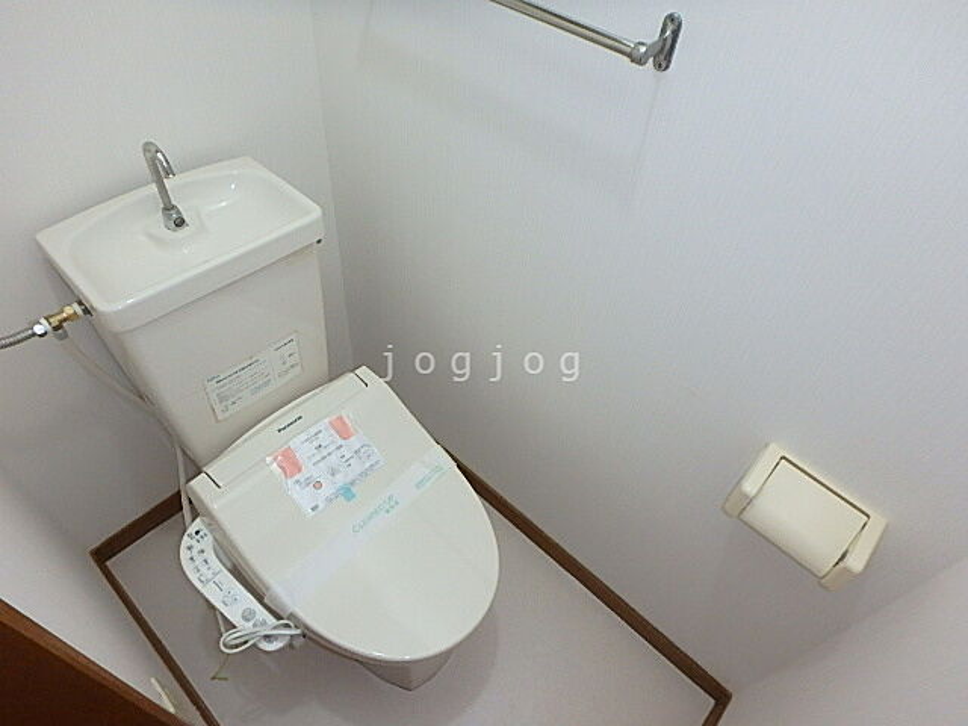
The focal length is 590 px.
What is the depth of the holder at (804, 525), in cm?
81.3
